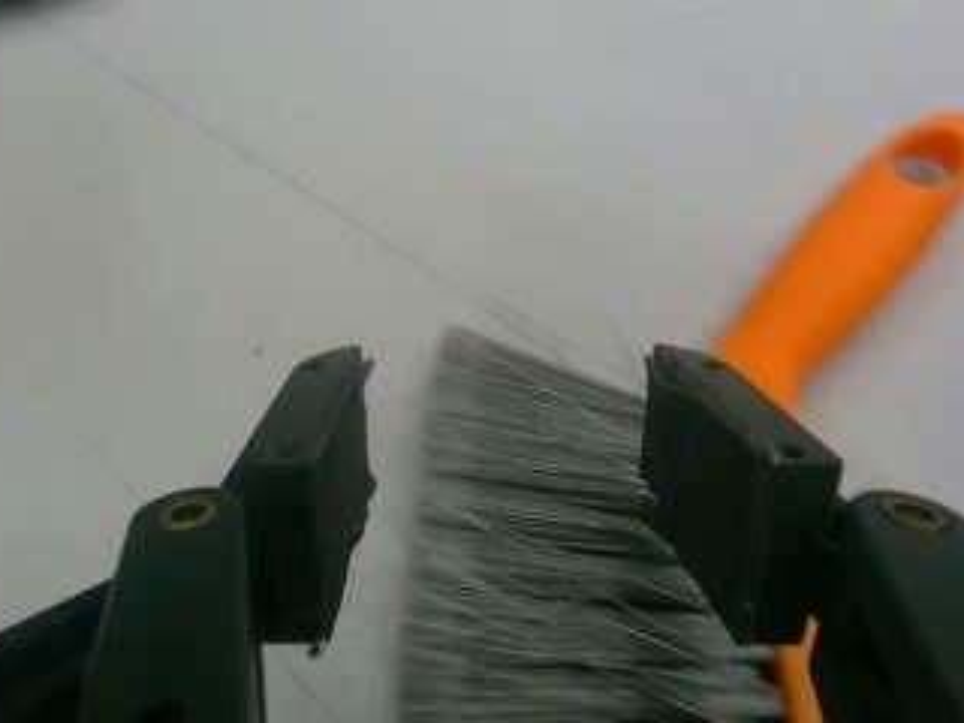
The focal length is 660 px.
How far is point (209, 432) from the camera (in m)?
0.161
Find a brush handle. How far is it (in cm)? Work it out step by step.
Pixel: (863, 242)
Edges: (820, 216), (897, 279)
Span in the image = sqrt((897 - 820)^2 + (279 - 216)^2) = 99 px
True span: about 2.4 cm
Distance = focal length * true span / span in the image = 660 * 2.4 / 99 = 16.0 cm
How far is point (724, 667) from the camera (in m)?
0.115
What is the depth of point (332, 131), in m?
0.216
